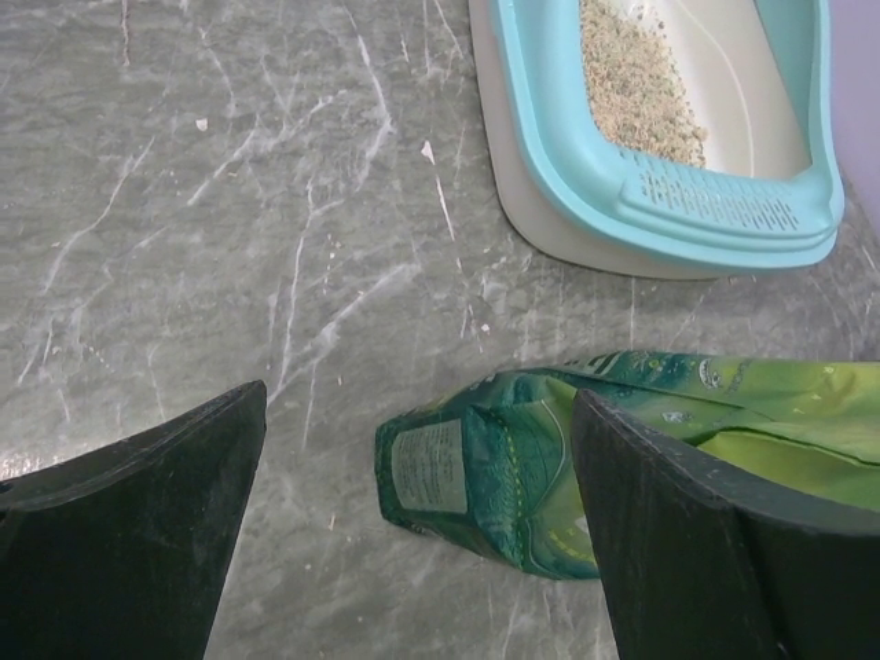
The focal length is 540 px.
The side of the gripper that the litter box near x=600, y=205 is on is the right.
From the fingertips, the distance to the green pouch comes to 12.1 cm.
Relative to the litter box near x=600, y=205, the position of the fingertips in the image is lower.
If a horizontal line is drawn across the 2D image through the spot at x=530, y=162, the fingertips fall below it.
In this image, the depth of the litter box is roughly 36.9 cm.
